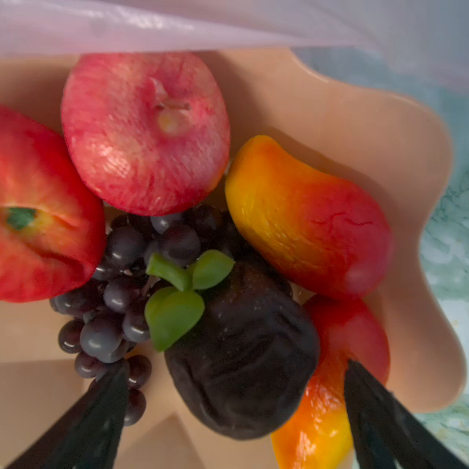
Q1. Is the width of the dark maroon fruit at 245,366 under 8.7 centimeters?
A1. yes

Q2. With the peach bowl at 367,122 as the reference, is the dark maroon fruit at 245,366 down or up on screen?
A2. down

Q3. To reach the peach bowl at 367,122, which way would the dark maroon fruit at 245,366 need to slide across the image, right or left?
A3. right

